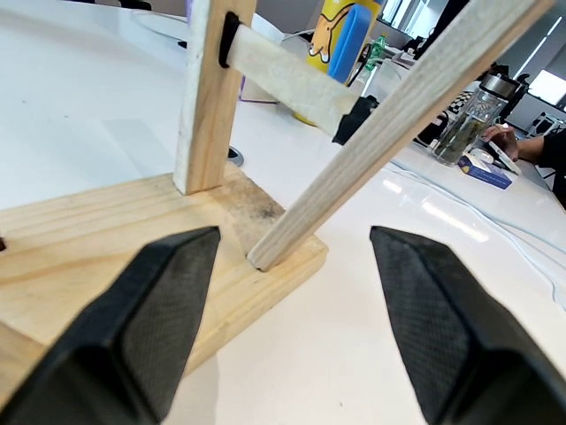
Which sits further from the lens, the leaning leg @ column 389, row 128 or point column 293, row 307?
Point column 293, row 307.
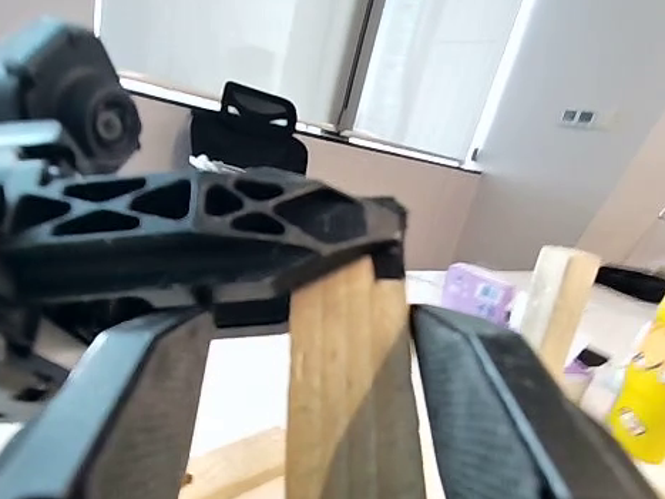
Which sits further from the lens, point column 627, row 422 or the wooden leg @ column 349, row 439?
Point column 627, row 422.
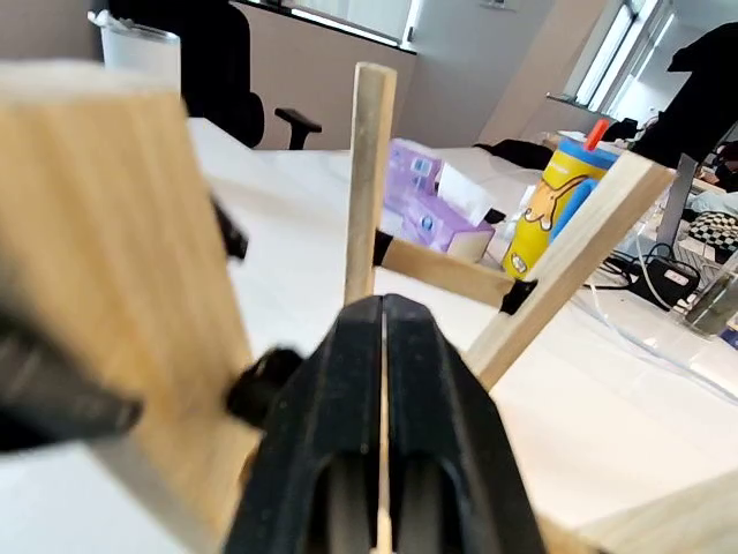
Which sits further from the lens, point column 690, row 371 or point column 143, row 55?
Point column 690, row 371.
